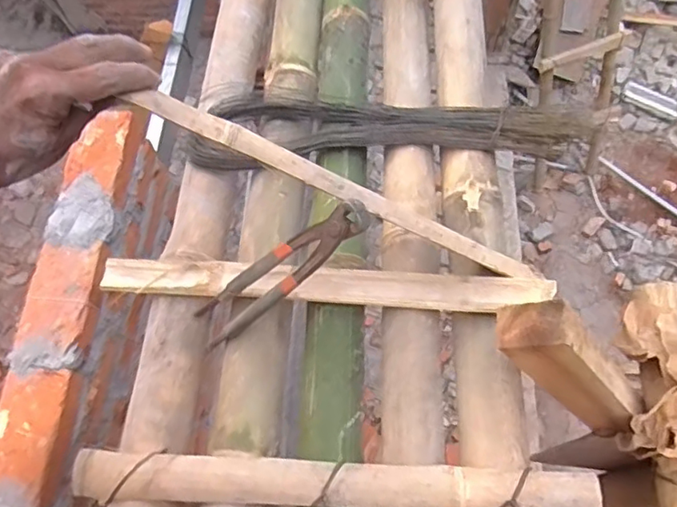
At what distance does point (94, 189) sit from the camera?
795 millimetres

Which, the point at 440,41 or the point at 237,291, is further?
the point at 440,41

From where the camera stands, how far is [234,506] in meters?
0.49

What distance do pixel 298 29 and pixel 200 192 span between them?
0.26 meters

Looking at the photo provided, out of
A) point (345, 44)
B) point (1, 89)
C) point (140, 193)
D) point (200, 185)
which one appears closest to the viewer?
point (1, 89)

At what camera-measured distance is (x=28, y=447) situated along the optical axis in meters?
0.67

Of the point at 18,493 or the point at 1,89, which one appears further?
the point at 18,493

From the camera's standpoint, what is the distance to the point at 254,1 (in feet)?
2.56

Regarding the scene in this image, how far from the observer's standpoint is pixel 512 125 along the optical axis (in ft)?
2.02

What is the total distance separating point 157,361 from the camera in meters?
0.56

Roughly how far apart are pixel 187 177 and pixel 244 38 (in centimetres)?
21.7

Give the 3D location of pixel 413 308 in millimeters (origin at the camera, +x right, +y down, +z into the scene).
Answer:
(71, 52, 546)

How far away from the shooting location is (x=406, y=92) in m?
0.67

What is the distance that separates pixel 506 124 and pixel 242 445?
41.9 cm

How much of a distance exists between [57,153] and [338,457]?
1.111 feet

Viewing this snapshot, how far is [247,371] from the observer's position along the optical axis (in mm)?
548

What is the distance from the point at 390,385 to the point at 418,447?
0.198 ft

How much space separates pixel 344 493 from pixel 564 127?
1.403 feet

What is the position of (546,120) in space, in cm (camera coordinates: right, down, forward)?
(21.9, -14.1, 61.1)

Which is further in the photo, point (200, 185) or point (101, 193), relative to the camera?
point (101, 193)

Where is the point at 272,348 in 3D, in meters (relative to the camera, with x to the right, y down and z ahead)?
(-0.064, 0.092, 0.564)

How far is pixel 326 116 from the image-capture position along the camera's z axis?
66.5 cm

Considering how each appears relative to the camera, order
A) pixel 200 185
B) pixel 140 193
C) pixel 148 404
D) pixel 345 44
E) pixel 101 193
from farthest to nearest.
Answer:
pixel 140 193 → pixel 101 193 → pixel 345 44 → pixel 200 185 → pixel 148 404
